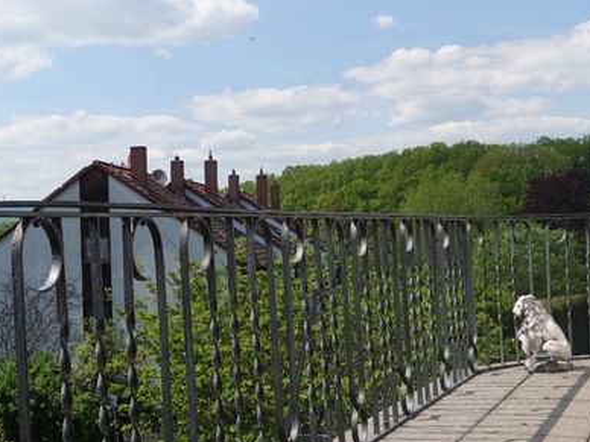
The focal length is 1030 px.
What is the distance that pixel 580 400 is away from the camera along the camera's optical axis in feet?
18.9

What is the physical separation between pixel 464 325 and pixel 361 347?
236 cm

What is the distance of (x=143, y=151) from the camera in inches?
1270

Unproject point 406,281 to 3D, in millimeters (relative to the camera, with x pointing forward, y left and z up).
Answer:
(5563, -577, -325)

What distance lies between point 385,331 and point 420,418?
58 cm

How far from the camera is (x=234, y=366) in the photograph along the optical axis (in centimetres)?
326

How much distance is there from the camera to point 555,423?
507 cm

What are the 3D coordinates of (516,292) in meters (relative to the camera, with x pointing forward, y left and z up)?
(7.91, -1.61, -0.54)

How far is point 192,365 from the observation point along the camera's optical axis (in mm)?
2930

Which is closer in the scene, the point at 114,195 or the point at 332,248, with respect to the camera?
the point at 332,248

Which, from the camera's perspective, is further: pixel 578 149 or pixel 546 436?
pixel 578 149

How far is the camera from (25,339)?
2.14 metres

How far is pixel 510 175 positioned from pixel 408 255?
5771 cm

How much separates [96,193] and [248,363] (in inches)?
944

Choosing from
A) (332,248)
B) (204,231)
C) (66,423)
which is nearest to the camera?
(66,423)

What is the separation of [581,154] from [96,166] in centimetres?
3793

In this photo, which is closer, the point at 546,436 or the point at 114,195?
the point at 546,436

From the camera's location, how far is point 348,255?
460 centimetres

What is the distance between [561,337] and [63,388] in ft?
17.1

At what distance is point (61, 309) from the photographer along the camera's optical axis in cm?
225

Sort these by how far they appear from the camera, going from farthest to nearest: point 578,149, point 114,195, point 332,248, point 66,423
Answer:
point 578,149, point 114,195, point 332,248, point 66,423

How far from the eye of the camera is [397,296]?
5.41m

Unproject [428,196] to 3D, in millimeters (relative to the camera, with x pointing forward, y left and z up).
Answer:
(61204, -7497, 1351)
